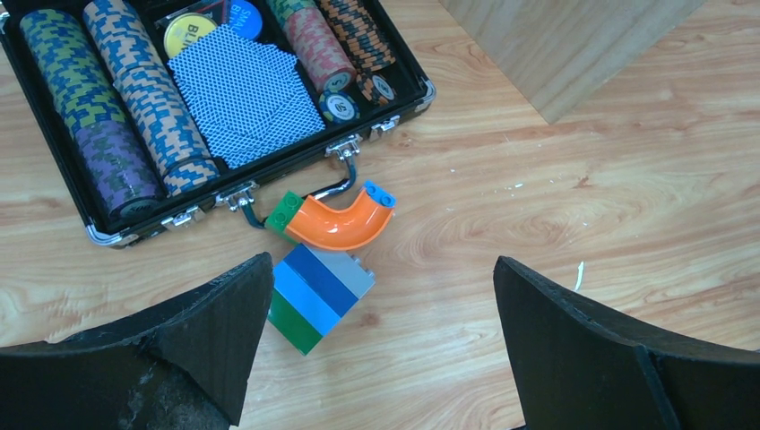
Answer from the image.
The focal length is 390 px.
How far to the left or right of where the gripper is pointing is the poker-chip case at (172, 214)?
Answer:
Centering the tool tip on the poker-chip case calls for a sideways translation of 15.7 centimetres left.
Could you estimate how far the poker-chip case is from the camera?
Answer:
The poker-chip case has a depth from the camera of 28.4 centimetres.
